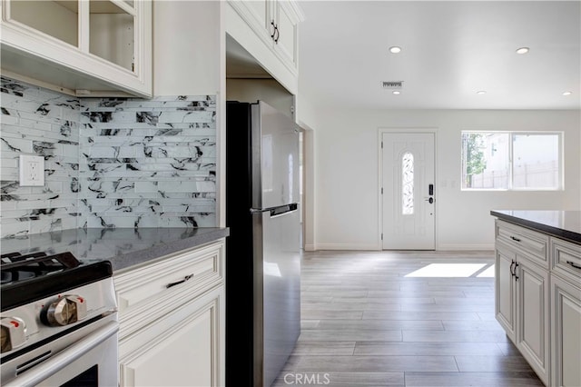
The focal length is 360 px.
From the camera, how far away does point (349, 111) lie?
20.6 feet

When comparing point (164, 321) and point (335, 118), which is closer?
point (164, 321)

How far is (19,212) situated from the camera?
4.13 ft

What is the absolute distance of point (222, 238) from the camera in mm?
1481

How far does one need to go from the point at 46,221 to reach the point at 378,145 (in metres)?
5.52

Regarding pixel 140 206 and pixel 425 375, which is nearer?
pixel 140 206

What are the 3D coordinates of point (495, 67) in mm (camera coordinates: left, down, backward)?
(-2304, -1415, -4020)

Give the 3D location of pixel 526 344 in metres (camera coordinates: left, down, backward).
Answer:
(-1.34, 0.86, -2.03)

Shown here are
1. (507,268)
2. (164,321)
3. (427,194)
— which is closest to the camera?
(164,321)

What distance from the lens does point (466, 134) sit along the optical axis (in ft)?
20.6

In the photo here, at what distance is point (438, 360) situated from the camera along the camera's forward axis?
7.51ft

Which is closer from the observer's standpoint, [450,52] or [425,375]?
[425,375]

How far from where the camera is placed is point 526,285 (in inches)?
79.0

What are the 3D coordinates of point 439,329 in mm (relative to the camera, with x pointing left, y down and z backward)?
(-1159, 1053, -2771)

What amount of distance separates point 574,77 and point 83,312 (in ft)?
18.2

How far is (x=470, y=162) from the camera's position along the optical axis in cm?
628

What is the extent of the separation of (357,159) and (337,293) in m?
3.09

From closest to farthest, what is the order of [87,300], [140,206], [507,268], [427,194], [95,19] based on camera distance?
[87,300], [95,19], [140,206], [507,268], [427,194]

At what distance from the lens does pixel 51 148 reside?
4.59 feet

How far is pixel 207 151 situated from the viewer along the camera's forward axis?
1.54 meters

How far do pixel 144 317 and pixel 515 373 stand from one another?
2172 mm

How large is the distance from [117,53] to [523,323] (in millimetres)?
2501

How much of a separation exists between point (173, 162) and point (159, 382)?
0.86 meters
